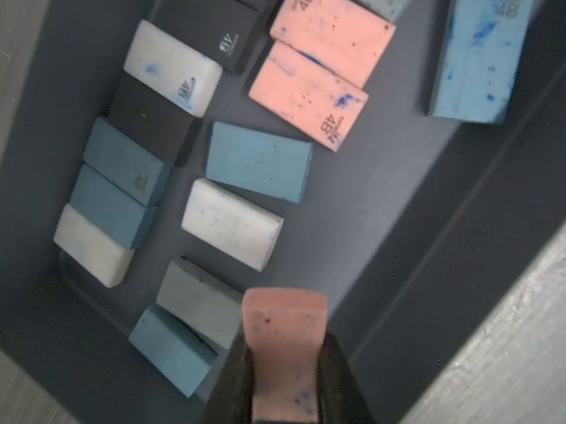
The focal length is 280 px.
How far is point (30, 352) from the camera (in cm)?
14.1
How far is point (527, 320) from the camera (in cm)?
11.9
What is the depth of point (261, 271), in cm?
14.3
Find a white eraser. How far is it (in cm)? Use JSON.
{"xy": [235, 225], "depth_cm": 13.0}
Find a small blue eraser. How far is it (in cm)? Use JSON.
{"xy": [490, 11], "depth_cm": 10.0}
